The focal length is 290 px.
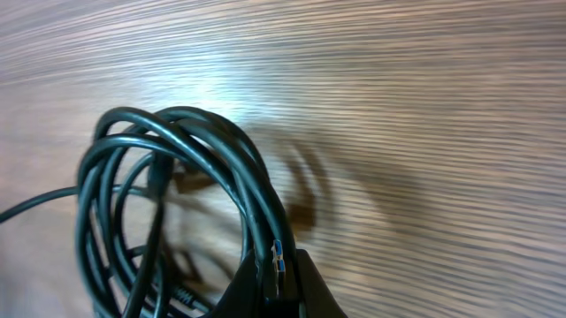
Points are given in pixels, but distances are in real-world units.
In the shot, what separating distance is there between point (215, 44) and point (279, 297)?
138mm

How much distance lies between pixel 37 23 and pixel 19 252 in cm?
19.5

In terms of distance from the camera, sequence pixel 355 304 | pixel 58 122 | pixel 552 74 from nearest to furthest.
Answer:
1. pixel 552 74
2. pixel 355 304
3. pixel 58 122

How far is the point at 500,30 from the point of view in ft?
0.34

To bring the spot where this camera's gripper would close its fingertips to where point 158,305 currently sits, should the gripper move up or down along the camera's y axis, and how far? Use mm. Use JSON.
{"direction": "down", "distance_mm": 44}

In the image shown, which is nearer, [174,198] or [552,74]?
[552,74]

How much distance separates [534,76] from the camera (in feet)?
0.33

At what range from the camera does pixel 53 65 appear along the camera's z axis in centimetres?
22.9

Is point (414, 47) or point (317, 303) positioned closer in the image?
point (317, 303)

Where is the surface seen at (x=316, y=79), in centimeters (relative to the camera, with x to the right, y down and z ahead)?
(1.7, -3.7, 13.4)

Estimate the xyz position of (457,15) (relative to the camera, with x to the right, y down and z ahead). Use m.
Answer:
(0.069, -0.056, 0.110)

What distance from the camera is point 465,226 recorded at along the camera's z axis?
10.7cm

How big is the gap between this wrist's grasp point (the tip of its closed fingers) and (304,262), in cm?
1.7

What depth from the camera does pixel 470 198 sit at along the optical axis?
0.11 meters

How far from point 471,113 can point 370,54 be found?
0.153 ft

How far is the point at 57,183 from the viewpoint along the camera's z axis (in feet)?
0.72

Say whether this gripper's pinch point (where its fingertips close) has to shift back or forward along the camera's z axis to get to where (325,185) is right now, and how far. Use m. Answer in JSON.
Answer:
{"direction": "forward", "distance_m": 0.036}

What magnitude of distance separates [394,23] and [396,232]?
8.8 centimetres

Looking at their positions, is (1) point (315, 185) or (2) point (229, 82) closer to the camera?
(1) point (315, 185)

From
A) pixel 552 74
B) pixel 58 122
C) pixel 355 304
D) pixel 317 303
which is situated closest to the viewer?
pixel 317 303

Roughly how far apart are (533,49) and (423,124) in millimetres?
43

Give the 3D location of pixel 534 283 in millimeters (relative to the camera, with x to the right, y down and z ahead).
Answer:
(88, 43, 98)

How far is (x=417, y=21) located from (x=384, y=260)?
0.326 feet

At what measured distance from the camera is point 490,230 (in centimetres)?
10.4

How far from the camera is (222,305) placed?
6.0 cm

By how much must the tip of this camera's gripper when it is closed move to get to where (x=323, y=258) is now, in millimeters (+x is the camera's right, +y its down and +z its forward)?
(20, 11, 36)

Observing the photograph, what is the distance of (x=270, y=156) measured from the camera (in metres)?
0.14
